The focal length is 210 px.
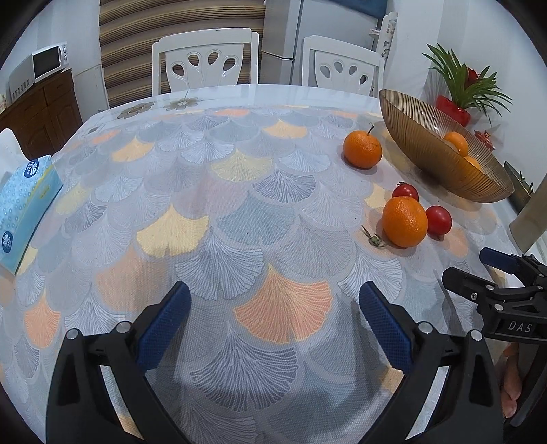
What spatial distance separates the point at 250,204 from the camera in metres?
0.162

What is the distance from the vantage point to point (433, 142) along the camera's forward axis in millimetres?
163

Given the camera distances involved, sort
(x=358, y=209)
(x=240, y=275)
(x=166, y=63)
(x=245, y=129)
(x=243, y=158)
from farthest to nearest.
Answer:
(x=166, y=63) → (x=245, y=129) → (x=243, y=158) → (x=358, y=209) → (x=240, y=275)

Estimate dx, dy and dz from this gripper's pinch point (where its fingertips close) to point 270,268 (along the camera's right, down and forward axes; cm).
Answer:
(-0.2, -0.8, 0.0)

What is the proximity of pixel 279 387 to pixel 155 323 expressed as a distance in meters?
0.069

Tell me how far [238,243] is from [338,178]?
11.8 centimetres

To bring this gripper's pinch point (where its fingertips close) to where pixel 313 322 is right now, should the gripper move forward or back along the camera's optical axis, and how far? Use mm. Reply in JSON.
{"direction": "back", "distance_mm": 21}

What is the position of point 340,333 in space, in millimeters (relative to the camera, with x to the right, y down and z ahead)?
(39, 63, 106)

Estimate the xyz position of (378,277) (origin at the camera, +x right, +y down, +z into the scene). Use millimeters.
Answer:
(73, 37, 132)

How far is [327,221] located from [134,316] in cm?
15.0

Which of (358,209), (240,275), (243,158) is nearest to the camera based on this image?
(240,275)

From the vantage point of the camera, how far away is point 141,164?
18.5 centimetres

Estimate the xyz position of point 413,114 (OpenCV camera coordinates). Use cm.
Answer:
(26.6, -21.1, 29.7)

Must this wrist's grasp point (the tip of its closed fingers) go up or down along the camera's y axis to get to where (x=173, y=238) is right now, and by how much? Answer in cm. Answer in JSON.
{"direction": "up", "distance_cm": 2.5}

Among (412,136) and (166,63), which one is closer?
(412,136)

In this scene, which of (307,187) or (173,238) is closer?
(173,238)

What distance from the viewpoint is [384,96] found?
0.253 meters

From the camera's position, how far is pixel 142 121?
0.240 meters

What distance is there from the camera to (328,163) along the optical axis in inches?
8.22

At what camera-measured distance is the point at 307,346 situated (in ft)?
0.332

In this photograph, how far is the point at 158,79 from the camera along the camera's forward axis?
0.502 metres

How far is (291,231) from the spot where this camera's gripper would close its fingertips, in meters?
0.038

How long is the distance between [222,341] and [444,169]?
0.865 feet

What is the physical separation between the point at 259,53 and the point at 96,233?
164.2 cm

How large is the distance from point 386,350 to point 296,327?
0.170 feet

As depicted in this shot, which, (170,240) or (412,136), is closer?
(170,240)

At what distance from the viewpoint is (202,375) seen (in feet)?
0.277
